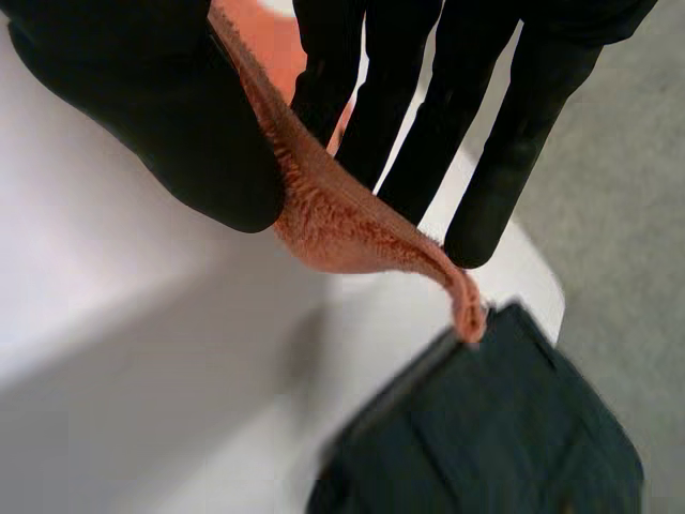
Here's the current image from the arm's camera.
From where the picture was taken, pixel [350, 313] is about twelve inches away.
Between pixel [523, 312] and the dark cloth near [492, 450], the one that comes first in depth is the dark cloth near [492, 450].
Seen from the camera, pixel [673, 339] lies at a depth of twenty-four inches.
